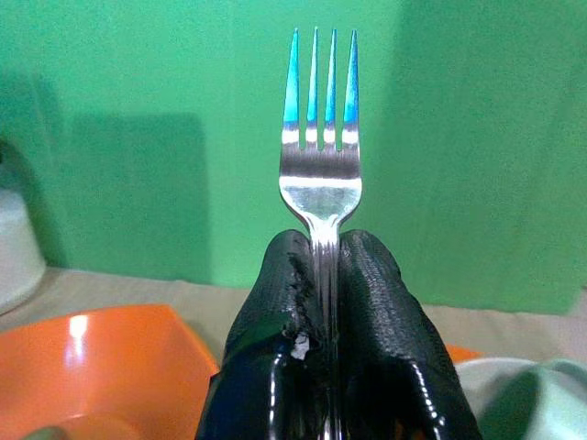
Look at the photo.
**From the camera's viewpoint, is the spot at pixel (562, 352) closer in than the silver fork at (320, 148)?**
no

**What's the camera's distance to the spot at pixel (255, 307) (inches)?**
2.6 in

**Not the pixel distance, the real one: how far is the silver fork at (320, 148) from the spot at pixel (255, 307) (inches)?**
2.7 in

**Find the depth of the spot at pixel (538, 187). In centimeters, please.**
29.9 cm

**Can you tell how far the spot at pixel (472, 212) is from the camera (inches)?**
12.4 in

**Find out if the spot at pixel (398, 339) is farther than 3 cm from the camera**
yes

